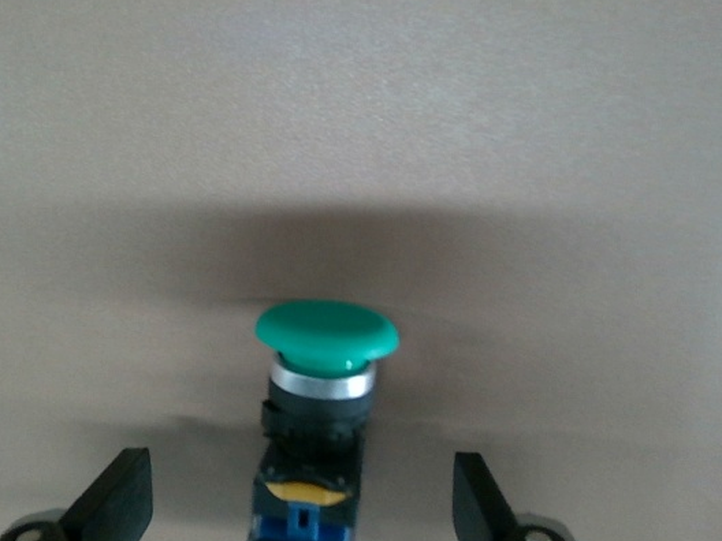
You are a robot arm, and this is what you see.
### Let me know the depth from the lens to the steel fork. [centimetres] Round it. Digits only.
Not in view.

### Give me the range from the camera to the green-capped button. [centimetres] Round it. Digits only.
13

